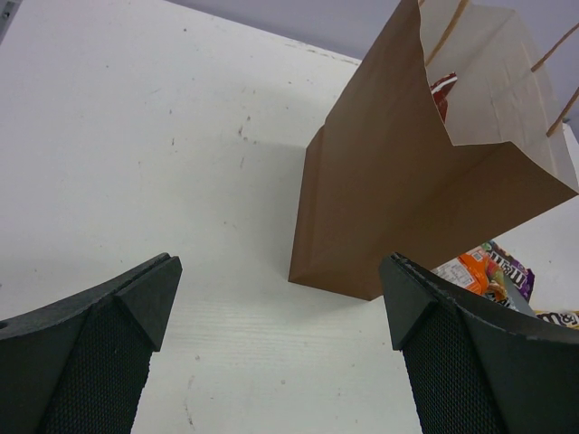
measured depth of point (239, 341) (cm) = 37.2
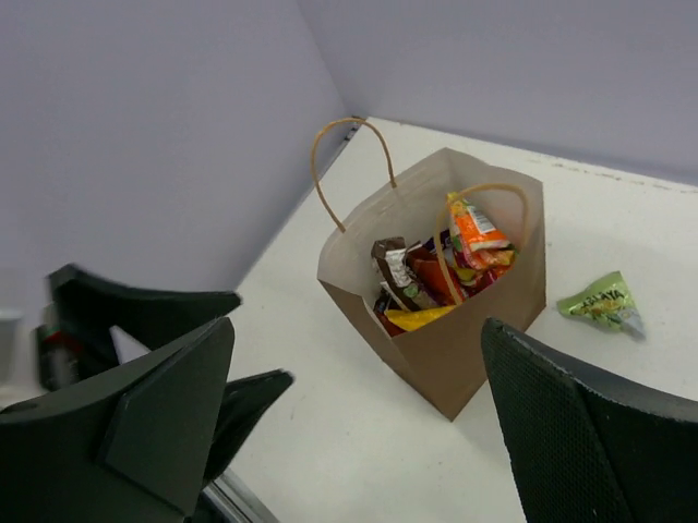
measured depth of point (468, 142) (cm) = 80.5
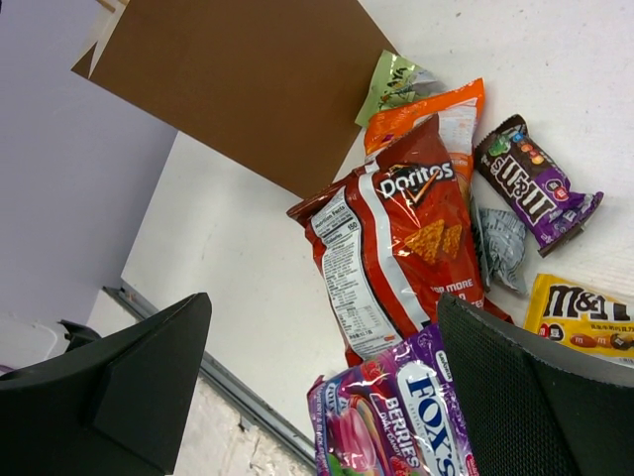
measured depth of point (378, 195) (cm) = 32.2
